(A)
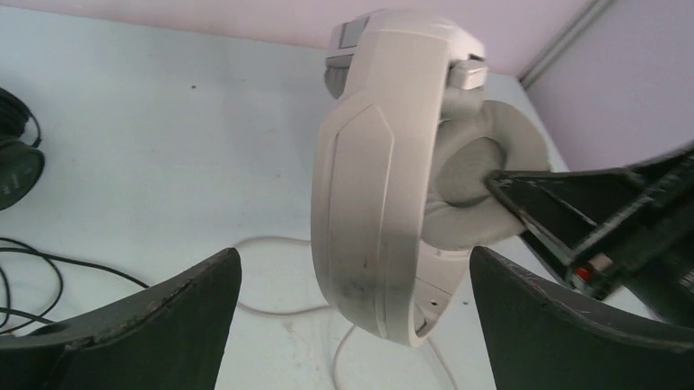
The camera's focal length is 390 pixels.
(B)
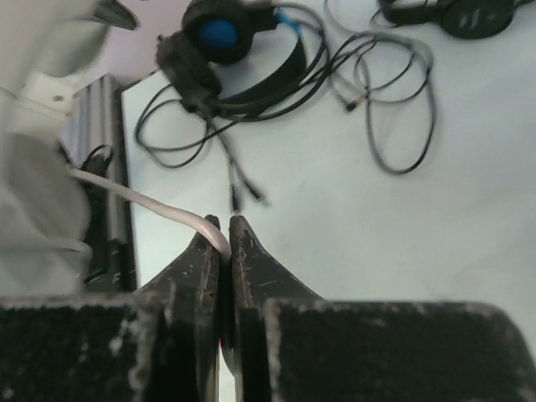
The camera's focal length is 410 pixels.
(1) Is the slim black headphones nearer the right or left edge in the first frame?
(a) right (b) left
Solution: b
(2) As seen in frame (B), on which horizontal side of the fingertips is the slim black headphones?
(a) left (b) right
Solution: b
